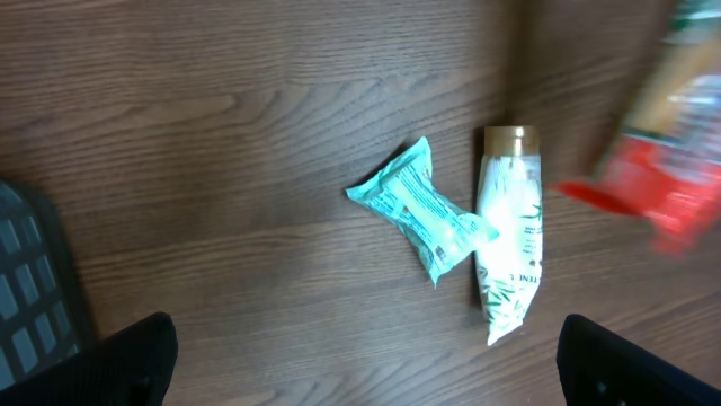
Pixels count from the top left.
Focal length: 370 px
**Question:** If you measured straight from the surface at 144,116 to the surface at 688,245 with a ruler, what would you get in inches?
**Answer:** 23.0 inches.

**Question:** Would you say the surface at 338,273 or the surface at 621,347 is farther from the camera?
**Answer:** The surface at 338,273.

**Question:** What's the depth to the surface at 160,56 in inches?
**Answer:** 12.1 inches.

**Question:** Give me the range from the camera to the surface at 144,116. [inches]
**Answer:** 12.2 inches.

**Question:** Which is closer to where the photo was taken from, the surface at 309,159 or the surface at 688,245?
**Answer:** The surface at 309,159.

